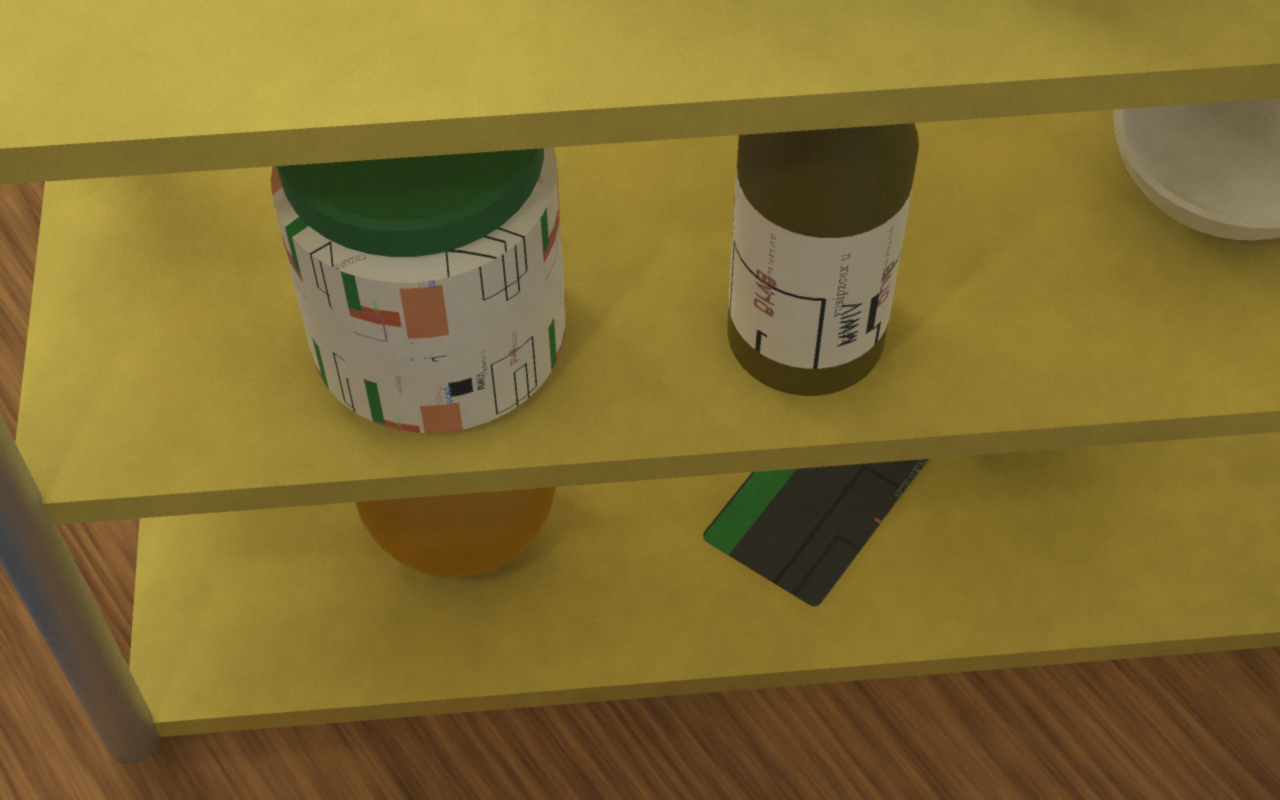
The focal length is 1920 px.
point (x=905, y=615) camera depth = 72.8 centimetres
farther item, the jar located at (x=428, y=281) vs point (x=931, y=670) = Point (x=931, y=670)
depth of the bowl located at (x=1208, y=164) = 64.3 centimetres
